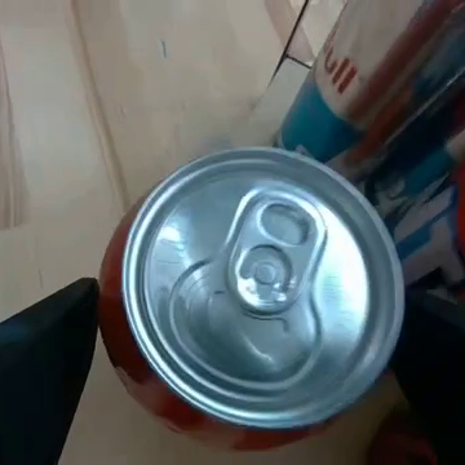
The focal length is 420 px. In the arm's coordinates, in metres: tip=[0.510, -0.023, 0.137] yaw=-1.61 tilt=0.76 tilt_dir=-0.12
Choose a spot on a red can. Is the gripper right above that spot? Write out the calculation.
Red can: pixel (261, 304)
Going straight down, the gripper lands at: (246, 300)
Error right in the picture ≈ -0.003 m
Error up in the picture ≈ -0.007 m
Picture right, in the arm's axes = (cos(yaw), sin(yaw)) = (cos(-1.61), sin(-1.61)) = (-0.039, -0.999)
Picture up, in the arm's axes = (-sin(yaw), cos(yaw)) = (0.999, -0.039)
Move = error right × picture right + error up × picture up = -0.003 × (-0.039, -0.999) + (-0.007) × (0.999, -0.039) = (-0.007, 0.003) m
Target = tip + move = (0.510, -0.023) + (-0.007, 0.003) = (0.503, -0.020) m
Distance to move = √((-0.007)² + 0.003²) = 0.008 m
Lined up (within 0.02 m)? 0.008 < 0.02, so yes
